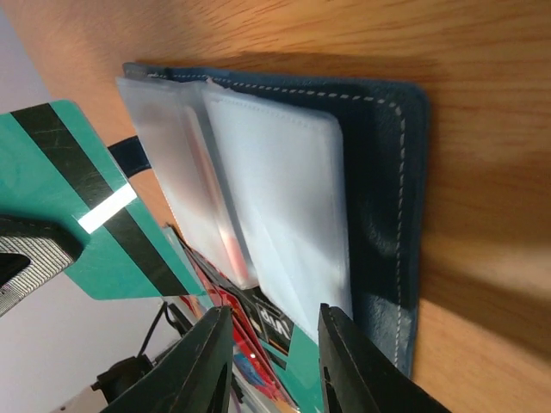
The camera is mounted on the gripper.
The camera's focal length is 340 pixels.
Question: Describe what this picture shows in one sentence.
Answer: A dark, stitched card holder with clear plastic sleeves lies open on a wooden surface, with a teal card with a black stripe held at the left and dark gripper fingers at the bottom.

Question: how much behind the open card holder located at [379, 198] is the teal card located at [39, 181]
In mm, please. Answer in a sentence.
Answer: Depth difference is 26 mm.

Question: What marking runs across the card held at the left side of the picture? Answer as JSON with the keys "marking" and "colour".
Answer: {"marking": "stripe", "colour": "black"}

Question: Point [219, 258] or point [355, 320]: which one is nearer the camera? Tell me briefly.
Answer: Point [355, 320], I think.

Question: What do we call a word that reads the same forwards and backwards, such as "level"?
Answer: It is called a palindrome.

Question: Can you tell how far point [325, 377] is from the camera (mm)? Answer in a sentence.
Answer: The depth is 86 mm.

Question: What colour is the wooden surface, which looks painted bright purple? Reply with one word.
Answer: Brown

